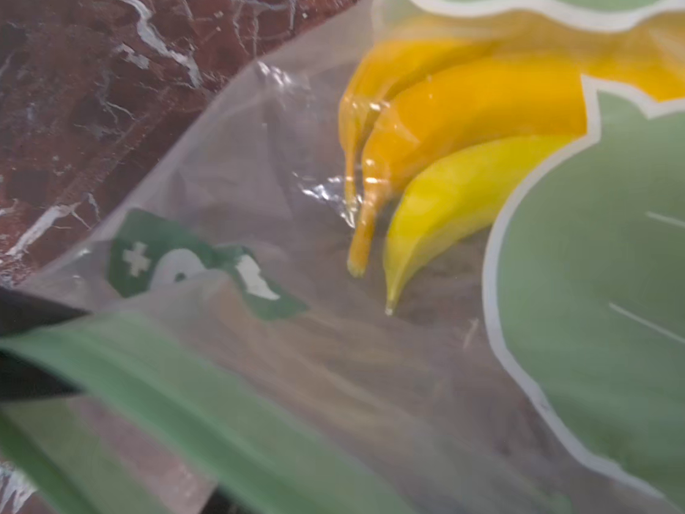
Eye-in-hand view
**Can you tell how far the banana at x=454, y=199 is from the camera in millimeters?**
141

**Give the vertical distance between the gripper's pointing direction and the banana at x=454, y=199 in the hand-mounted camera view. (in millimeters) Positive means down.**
-30

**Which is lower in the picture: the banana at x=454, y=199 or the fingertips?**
the fingertips

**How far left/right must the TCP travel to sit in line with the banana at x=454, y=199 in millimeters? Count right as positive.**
38

